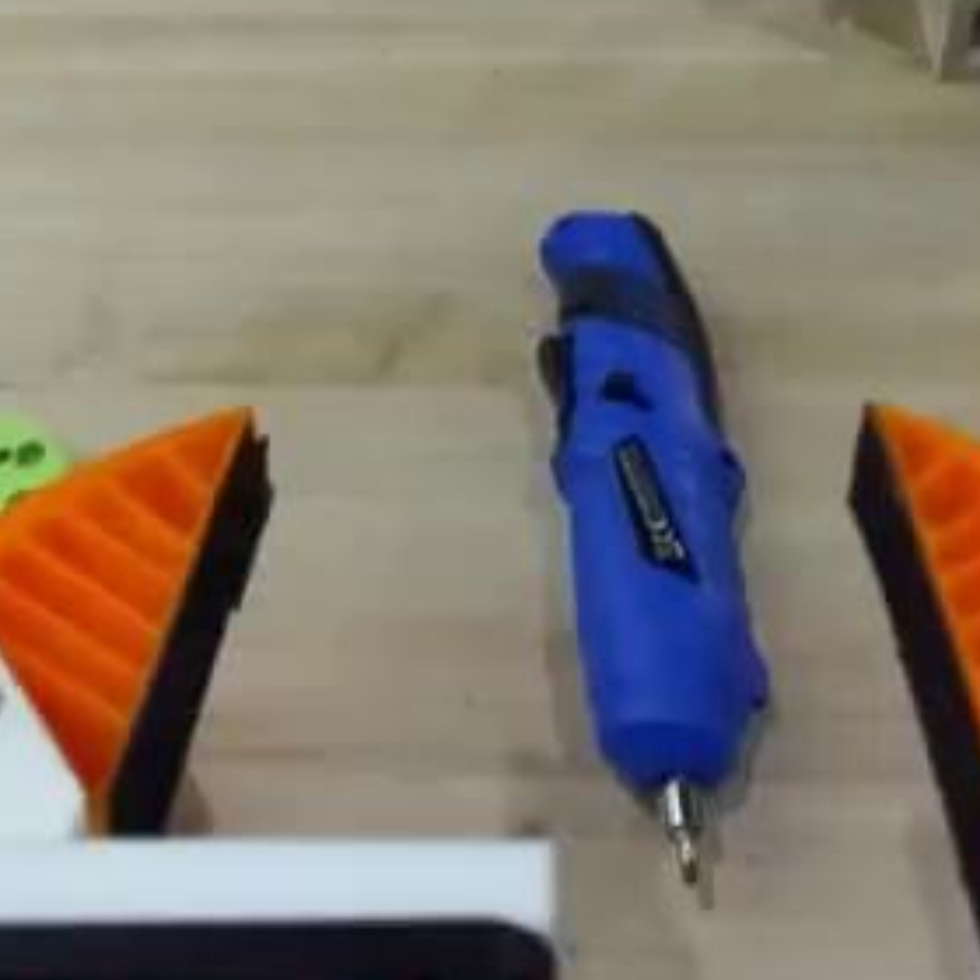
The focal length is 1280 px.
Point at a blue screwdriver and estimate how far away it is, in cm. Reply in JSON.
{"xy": [649, 474], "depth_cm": 36.4}
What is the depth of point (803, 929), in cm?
32.7
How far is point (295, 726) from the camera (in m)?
0.369
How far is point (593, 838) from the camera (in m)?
0.344
